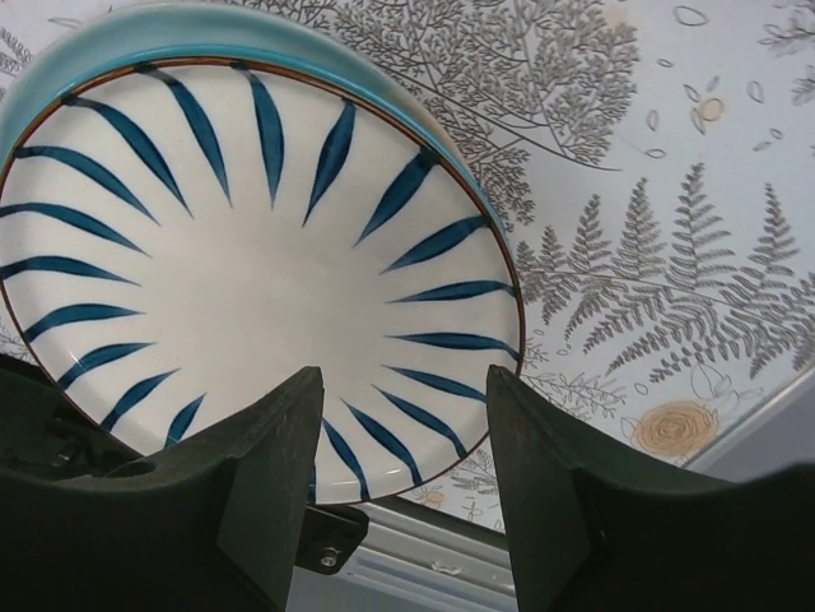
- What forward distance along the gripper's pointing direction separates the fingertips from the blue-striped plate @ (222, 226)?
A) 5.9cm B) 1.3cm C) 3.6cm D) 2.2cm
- A
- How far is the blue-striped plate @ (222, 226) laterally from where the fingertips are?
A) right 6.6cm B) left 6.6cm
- B
